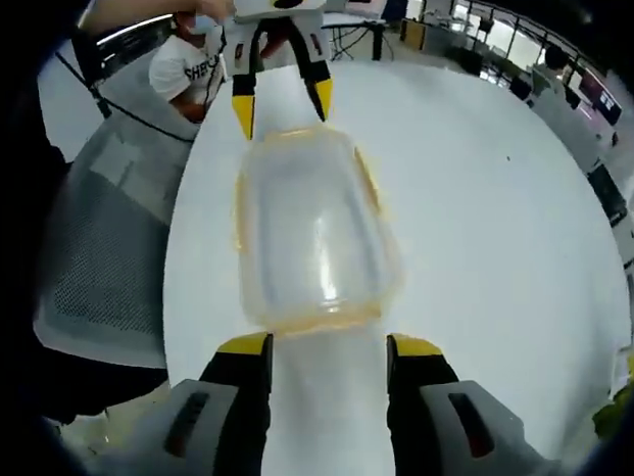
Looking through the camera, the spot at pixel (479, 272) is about 191 millimetres away.
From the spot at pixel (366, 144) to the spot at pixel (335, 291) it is 214 millimetres.
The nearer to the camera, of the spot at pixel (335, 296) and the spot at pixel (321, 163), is the spot at pixel (335, 296).
